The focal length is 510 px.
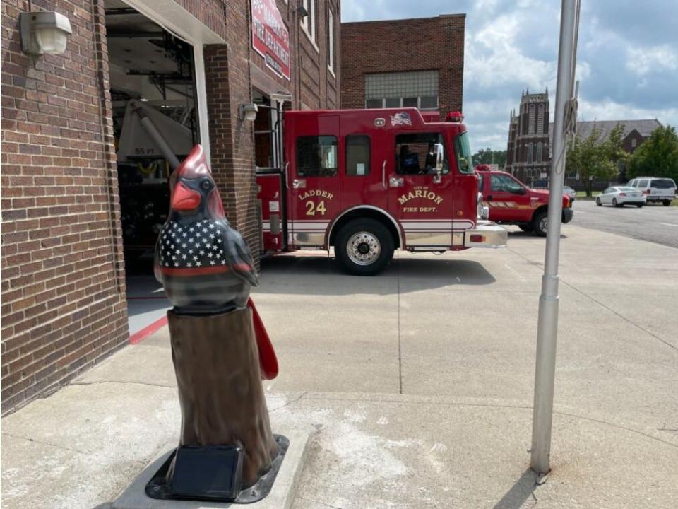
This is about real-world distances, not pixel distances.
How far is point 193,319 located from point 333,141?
6592 mm

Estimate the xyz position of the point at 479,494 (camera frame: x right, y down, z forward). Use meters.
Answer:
(0.74, 1.26, 2.70)

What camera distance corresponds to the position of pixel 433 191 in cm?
855

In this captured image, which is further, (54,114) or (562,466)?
(54,114)

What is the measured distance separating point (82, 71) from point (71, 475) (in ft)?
10.5

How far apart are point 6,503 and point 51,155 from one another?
245 cm

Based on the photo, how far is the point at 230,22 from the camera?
7531mm

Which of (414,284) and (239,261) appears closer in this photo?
(239,261)

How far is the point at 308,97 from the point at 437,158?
26.2ft

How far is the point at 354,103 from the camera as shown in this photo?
2638 cm

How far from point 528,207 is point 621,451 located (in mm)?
13080

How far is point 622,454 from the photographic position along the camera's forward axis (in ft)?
10.1

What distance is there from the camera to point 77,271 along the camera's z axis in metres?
4.18

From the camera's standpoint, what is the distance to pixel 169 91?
12.4 metres

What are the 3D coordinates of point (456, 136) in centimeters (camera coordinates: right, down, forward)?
(194, -195, 843)

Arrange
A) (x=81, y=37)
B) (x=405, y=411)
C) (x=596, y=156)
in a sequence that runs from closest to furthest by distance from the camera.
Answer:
(x=405, y=411) < (x=81, y=37) < (x=596, y=156)

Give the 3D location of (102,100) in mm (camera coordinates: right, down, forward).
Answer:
(-2108, -1377, 4570)

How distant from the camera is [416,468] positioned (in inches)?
115

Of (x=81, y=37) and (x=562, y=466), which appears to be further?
(x=81, y=37)

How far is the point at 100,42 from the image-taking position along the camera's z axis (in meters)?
4.52

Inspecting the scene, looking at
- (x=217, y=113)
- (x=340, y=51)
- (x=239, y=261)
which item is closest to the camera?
(x=239, y=261)

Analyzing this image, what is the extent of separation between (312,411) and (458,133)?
6.13 m

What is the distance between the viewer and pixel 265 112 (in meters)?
11.5
